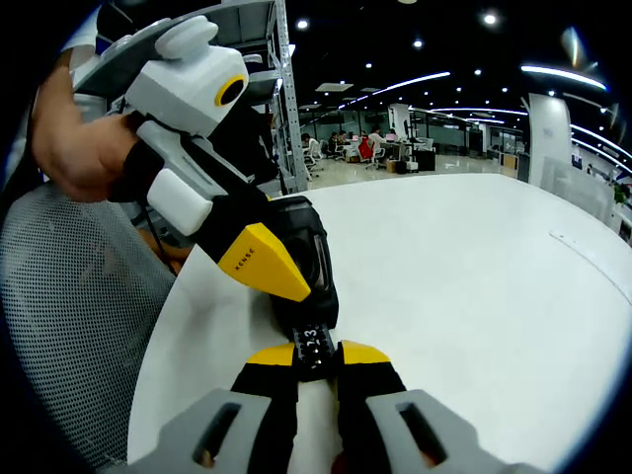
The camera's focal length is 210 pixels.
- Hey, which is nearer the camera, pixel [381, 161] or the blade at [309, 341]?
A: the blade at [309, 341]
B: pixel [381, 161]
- A
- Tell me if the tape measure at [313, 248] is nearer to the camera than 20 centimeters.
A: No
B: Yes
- B
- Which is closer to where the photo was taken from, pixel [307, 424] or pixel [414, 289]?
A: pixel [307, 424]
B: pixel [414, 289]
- A
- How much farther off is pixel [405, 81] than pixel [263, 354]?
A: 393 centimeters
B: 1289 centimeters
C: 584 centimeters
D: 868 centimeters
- A
